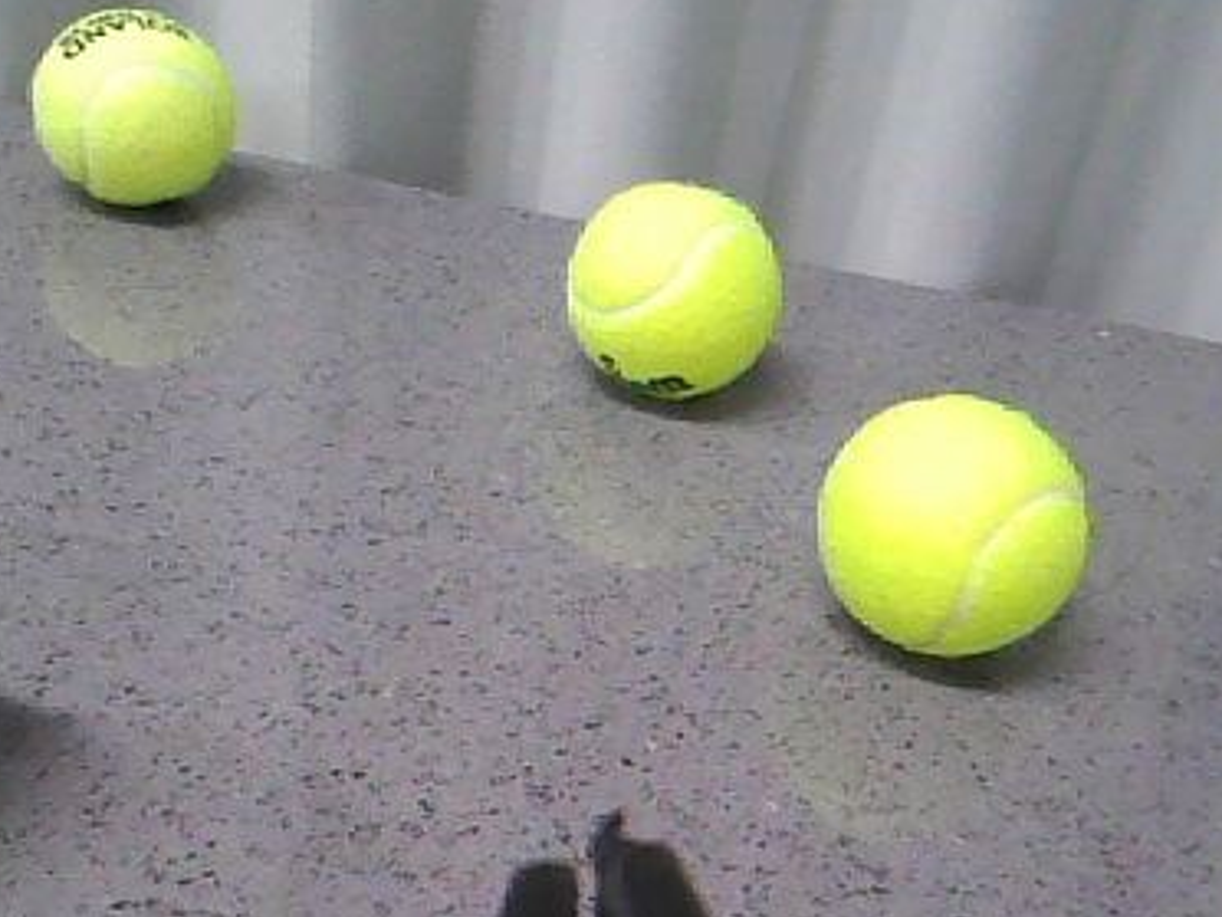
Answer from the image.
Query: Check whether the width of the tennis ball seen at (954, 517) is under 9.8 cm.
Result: Yes.
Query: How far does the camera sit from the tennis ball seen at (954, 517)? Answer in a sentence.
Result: Looking through the camera, the tennis ball seen at (954, 517) is about 39.0 cm away.
